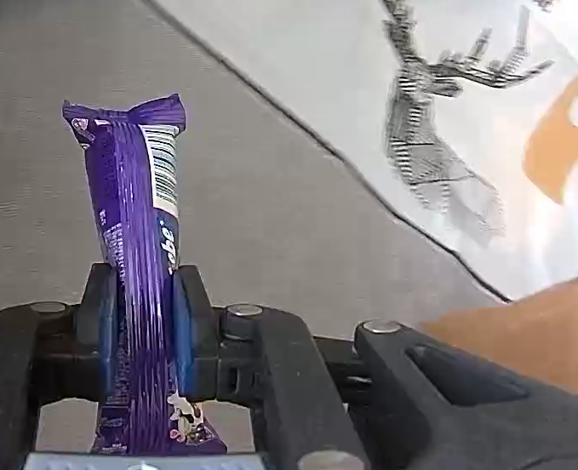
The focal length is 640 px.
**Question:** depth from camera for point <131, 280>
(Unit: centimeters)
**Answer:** 13.5 cm.

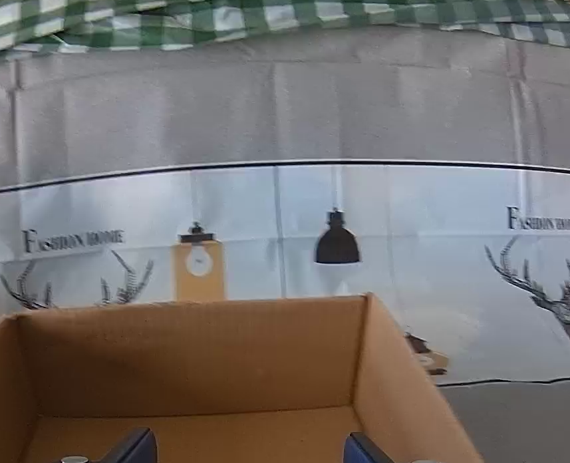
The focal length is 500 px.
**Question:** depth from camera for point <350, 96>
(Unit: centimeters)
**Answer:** 59.8 cm.

